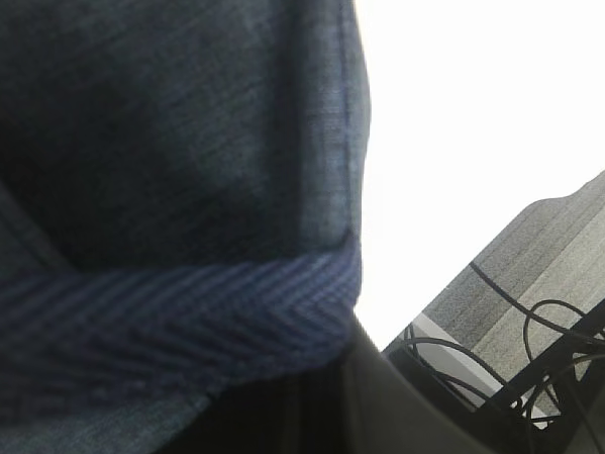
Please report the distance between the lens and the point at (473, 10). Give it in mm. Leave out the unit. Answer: 338
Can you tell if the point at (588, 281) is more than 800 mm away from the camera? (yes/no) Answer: Yes.
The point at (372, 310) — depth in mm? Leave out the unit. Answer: 317
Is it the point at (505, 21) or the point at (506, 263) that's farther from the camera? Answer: point at (506, 263)
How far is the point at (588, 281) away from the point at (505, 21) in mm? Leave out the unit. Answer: 1510
